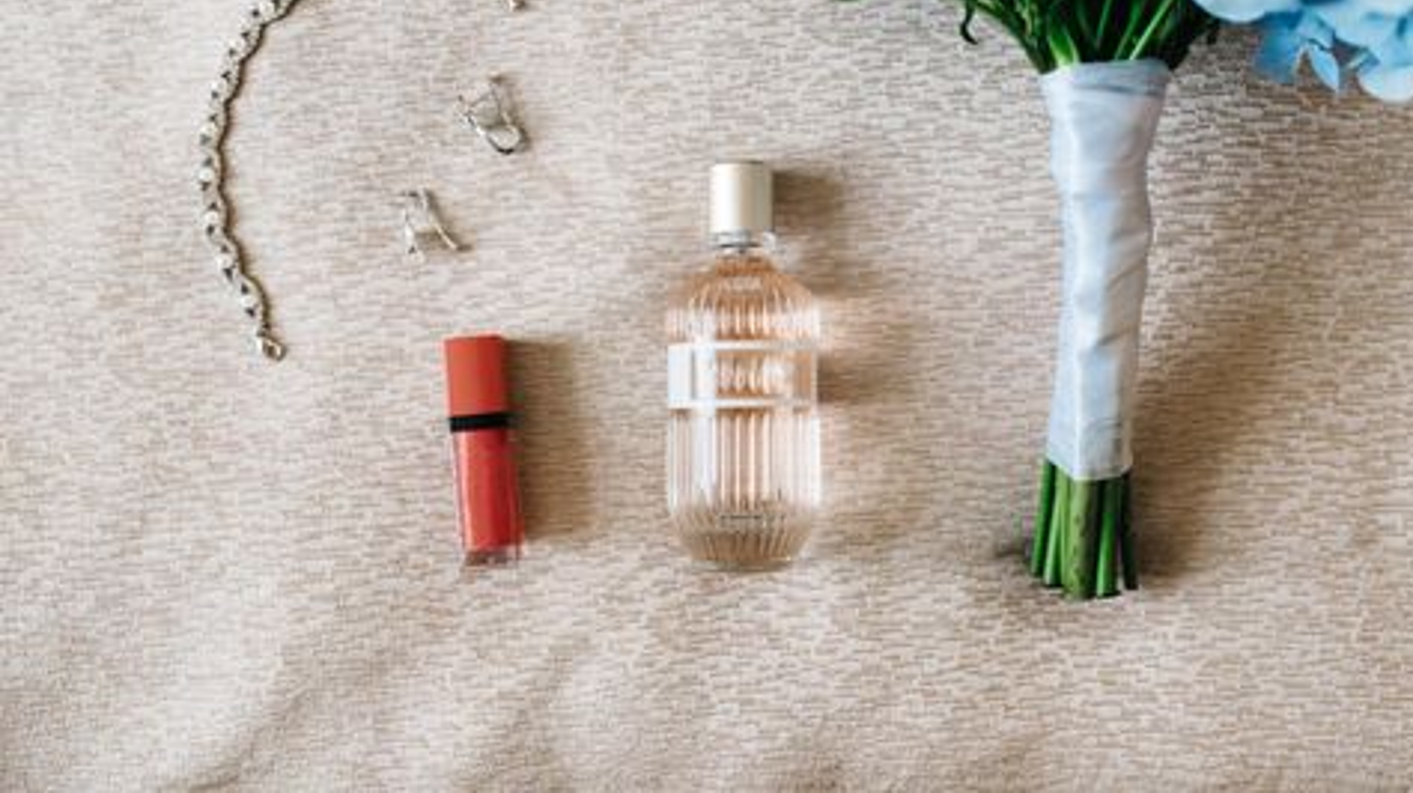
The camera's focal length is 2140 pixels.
How much does the white label on bottle located at (743, 374) measure along its longest side? Answer in a sentence.
Answer: Physically, the white label on bottle located at (743, 374) is about 53 millimeters in length.
Which is the bigger of the two objects in reality, the perfume bottle located at (743, 389) or the lip gloss tube? Answer in a sentence.
Answer: Judging true size, the larger of the perfume bottle located at (743, 389) and the lip gloss tube is the perfume bottle.
how long is the thing, the white ribbon wrap
Answer in a sentence.
Answer: A ruler laid along the white ribbon wrap would read about 144 millimeters.
Would you mind estimating how wide the perfume bottle located at (743, 389) is? Answer in a sentence.
Answer: The width of the perfume bottle located at (743, 389) is 53 millimeters.
How much jaw opening does the lip gloss tube require? Answer in a sentence.
Answer: The real-world width of the lip gloss tube is close to 23 millimeters.
